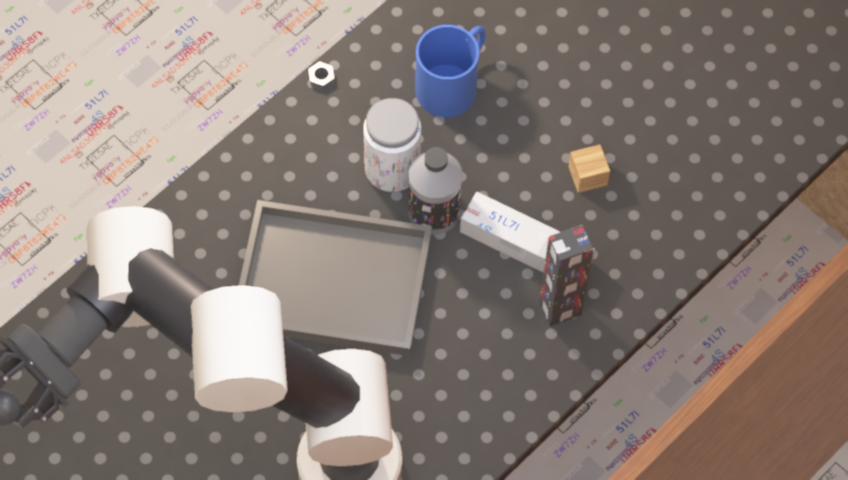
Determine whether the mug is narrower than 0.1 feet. no
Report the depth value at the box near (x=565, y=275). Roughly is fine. Approximately 9 feet.
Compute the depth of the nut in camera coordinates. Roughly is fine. Maybe 10 feet.
